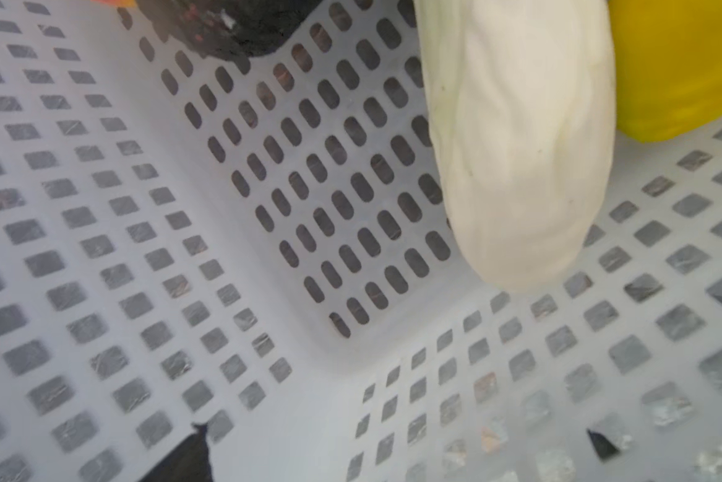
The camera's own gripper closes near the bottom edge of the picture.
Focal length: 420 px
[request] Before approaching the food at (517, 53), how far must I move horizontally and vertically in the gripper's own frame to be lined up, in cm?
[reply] Right by 2.9 centimetres, then up by 7.6 centimetres.
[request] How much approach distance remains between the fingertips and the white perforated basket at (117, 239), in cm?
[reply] Around 6.8 centimetres.
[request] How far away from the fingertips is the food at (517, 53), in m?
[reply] Around 0.089 metres.
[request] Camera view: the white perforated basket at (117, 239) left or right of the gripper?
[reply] Left.
